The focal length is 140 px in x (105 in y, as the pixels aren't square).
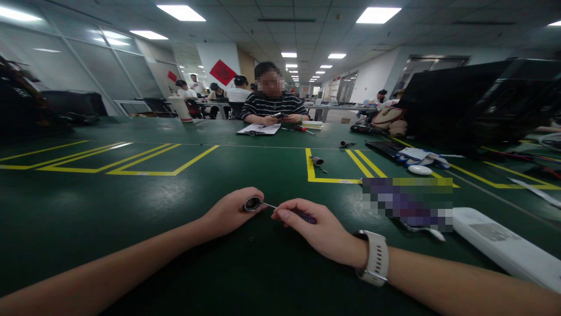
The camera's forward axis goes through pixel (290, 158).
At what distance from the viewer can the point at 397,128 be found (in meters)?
0.768

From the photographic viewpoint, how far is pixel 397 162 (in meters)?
0.490

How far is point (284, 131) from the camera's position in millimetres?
816

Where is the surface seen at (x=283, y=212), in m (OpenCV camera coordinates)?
(-0.010, 0.105, 0.198)

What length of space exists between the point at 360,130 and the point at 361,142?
0.210 m

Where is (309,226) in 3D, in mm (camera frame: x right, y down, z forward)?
(25, 119, 176)

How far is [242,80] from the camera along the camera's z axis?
219.7 centimetres

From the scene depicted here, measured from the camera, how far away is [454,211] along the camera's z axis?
10.02 inches

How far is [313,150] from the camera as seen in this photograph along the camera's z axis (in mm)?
603

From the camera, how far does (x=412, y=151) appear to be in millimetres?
504

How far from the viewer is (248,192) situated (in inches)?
9.41

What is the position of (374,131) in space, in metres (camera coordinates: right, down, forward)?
(0.498, -0.204, 0.804)

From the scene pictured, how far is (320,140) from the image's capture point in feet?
2.314
